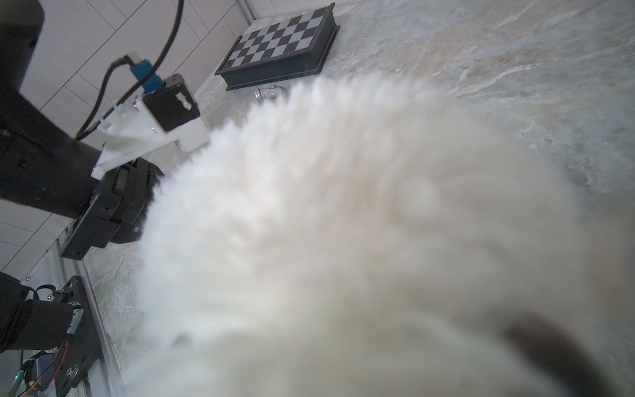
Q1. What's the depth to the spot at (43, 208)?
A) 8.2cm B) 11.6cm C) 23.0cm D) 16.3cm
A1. D

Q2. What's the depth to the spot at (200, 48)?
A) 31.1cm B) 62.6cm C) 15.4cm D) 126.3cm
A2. B

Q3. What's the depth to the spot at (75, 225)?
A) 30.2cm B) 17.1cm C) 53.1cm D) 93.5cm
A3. B

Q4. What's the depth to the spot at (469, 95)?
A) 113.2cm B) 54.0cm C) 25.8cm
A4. C

